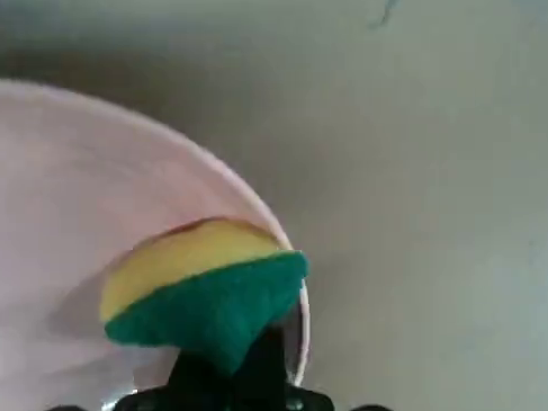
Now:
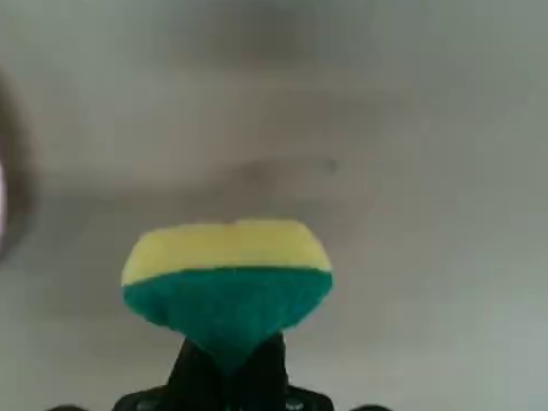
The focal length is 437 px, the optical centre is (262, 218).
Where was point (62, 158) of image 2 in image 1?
[321, 270]
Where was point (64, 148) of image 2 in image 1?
[325, 258]
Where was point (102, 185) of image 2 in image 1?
[362, 285]
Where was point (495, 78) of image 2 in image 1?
out of view
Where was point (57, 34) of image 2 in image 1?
[328, 124]
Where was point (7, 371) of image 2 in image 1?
out of view
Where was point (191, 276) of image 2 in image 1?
moved
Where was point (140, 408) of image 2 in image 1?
on the gripper
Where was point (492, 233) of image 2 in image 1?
out of view
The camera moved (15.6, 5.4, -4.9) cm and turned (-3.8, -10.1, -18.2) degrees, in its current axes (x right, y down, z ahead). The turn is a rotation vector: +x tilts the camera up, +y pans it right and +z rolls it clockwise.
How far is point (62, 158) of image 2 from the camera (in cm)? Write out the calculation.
Match in image 1: (321, 270)
Lens distortion: small
With the camera's turn undone = (321, 270) rotated by (3.8, 10.1, 18.2) degrees = (385, 271)
Shift in x = 385 - 62 = 323 px
Pixels from centre = 385 - 262 = 123 px
Depth = (focal length * move right - pixels from centre * move ahead) / shift = (437 * 15.6 - 123 * (-4.9)) / 323 = (6817.2 - (-602.7)) / 323 = 7419.9 / 323 = 23.0 cm
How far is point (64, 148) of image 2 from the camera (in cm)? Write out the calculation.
Match in image 1: (325, 258)
Lens distortion: small
With the camera's turn undone = (325, 258) rotated by (3.8, 10.1, 18.2) degrees = (393, 261)
Shift in x = 393 - 64 = 329 px
Pixels from centre = 393 - 262 = 131 px
Depth = (focal length * move right - pixels from centre * move ahead) / shift = (437 * 15.6 - 131 * (-4.9)) / 329 = (6817.2 - (-641.9)) / 329 = 7459.1 / 329 = 22.7 cm
